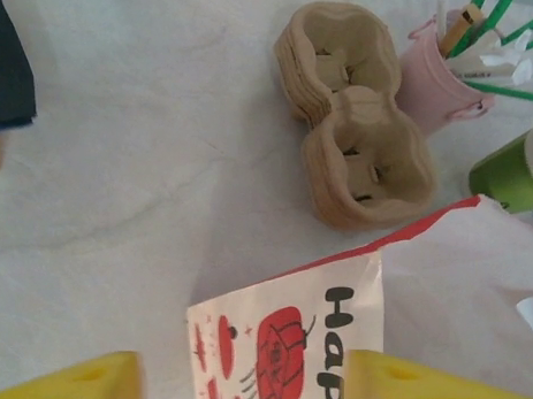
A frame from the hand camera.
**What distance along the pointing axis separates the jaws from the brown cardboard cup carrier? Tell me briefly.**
About 0.320 m, forward only.

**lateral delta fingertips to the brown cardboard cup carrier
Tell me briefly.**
0.102 m to the right, roughly.

